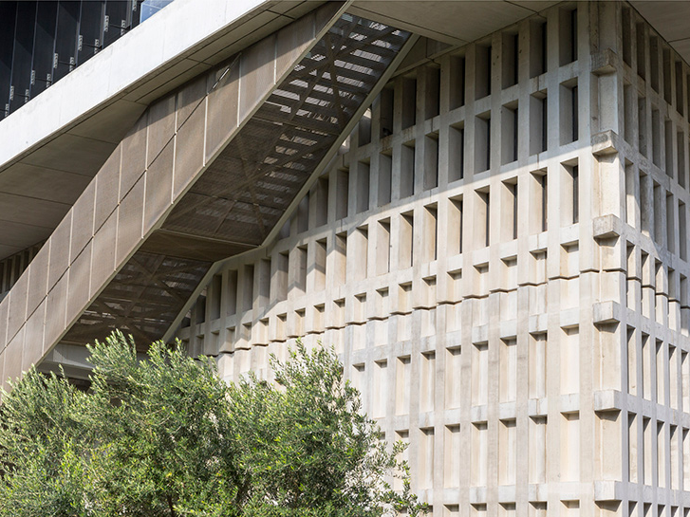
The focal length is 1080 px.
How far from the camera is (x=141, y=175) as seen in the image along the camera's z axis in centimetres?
1953

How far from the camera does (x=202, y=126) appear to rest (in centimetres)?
1857

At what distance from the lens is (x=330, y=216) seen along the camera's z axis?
20.7 metres

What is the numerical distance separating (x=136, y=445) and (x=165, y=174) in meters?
5.79

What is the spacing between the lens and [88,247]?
810 inches

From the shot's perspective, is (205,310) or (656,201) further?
(205,310)

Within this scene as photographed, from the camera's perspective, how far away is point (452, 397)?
17.4 meters

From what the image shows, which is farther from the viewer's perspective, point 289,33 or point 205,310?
point 205,310

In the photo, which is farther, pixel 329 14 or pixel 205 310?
pixel 205 310

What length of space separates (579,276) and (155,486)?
685 cm

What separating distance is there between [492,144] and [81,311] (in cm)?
837

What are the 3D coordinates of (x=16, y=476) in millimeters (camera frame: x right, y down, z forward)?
(-4807, 3195, 15762)

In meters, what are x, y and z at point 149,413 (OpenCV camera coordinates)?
(-2.68, 2.12, 14.79)

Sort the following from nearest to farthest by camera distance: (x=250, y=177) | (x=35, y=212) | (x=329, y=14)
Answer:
1. (x=329, y=14)
2. (x=250, y=177)
3. (x=35, y=212)

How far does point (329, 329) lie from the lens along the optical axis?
65.4 feet

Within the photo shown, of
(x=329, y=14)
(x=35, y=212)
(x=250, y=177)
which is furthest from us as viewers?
(x=35, y=212)

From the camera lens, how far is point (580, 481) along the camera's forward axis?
1521cm

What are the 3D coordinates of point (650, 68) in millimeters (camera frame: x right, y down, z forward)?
(5071, -3150, 17911)

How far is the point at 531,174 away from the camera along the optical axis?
56.1 feet

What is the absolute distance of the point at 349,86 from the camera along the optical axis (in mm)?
19500

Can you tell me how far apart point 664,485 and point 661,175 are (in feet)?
16.3

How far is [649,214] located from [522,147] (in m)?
2.27

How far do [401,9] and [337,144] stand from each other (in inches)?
159
